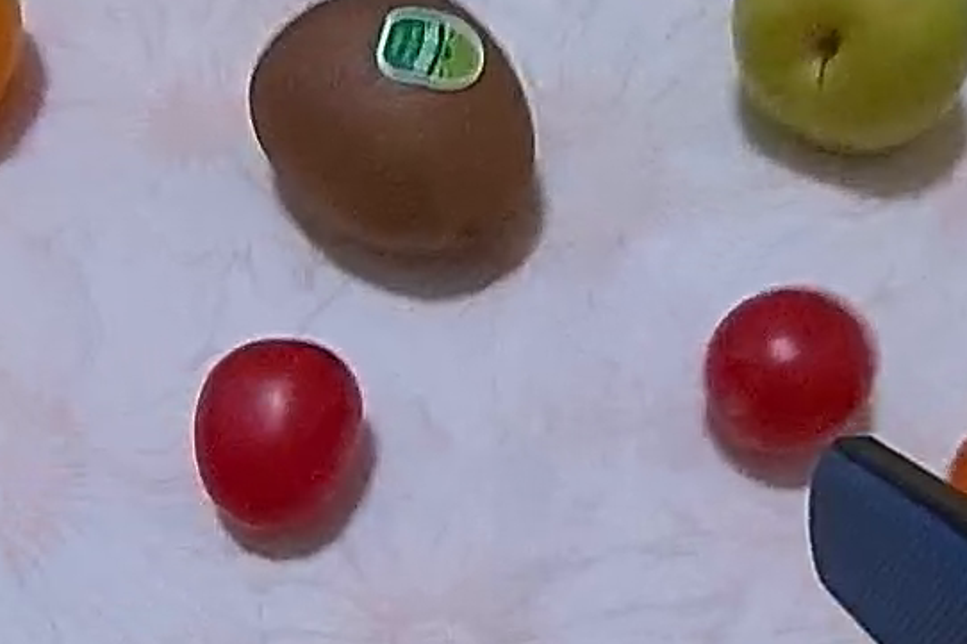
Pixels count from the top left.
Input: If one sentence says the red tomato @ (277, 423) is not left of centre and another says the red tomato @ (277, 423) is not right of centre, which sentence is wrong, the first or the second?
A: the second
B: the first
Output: B
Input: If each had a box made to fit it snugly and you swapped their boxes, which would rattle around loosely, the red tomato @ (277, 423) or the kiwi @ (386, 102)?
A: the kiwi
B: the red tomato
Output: B
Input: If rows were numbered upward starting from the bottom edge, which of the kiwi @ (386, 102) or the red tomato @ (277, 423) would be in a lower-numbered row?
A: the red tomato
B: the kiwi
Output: A
